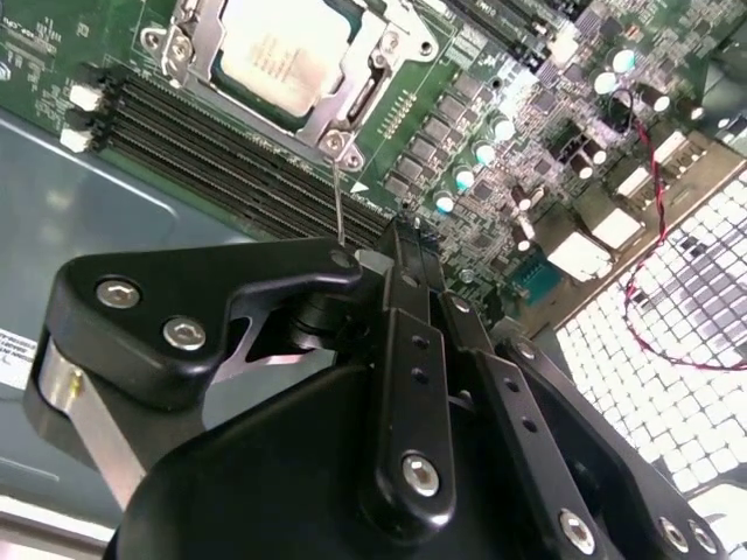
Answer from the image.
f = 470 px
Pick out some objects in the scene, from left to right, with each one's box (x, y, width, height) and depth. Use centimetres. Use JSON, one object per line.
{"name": "green motherboard", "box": [0, 0, 747, 306], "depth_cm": 19.9}
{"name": "black memory slot", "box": [110, 121, 224, 117], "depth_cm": 21.2}
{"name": "black memory slot", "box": [114, 102, 221, 131], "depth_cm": 21.5}
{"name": "black memory slot", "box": [124, 78, 265, 161], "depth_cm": 19.9}
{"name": "black memory slot", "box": [444, 0, 102, 74], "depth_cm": 17.3}
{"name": "metal mesh panel", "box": [558, 174, 189, 318], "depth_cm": 16.2}

